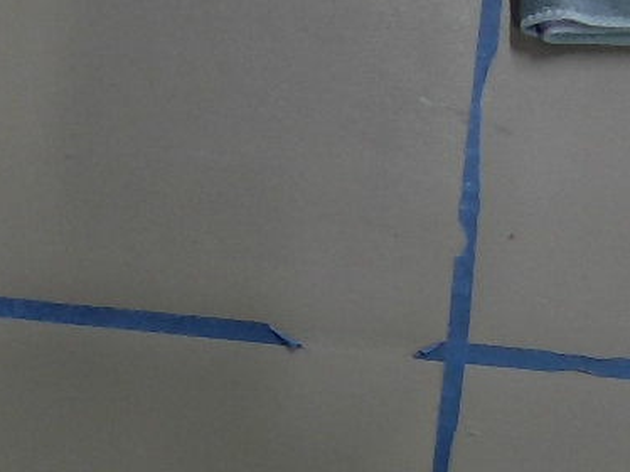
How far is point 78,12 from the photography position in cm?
38.9

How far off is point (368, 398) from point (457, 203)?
103mm

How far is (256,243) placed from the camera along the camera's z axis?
37.5 cm

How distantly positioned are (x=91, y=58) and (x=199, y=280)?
12.0 centimetres

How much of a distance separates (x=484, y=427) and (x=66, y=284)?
0.211 m

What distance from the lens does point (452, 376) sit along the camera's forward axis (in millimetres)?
366

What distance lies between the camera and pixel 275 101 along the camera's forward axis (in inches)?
15.00

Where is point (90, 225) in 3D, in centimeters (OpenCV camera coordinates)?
(-10.8, -0.5, 37.9)

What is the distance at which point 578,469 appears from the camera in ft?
1.179

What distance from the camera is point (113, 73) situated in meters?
0.385

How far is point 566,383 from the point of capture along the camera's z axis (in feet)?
1.192

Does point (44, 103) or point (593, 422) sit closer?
point (593, 422)

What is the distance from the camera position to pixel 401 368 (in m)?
0.367

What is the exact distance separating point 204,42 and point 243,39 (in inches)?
0.74

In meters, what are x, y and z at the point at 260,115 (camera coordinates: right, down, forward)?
(-0.026, -0.058, 0.381)

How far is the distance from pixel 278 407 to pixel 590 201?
0.178m

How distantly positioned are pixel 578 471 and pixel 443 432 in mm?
66

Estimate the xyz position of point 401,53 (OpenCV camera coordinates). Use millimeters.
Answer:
(42, -88, 381)

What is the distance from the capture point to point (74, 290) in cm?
37.6
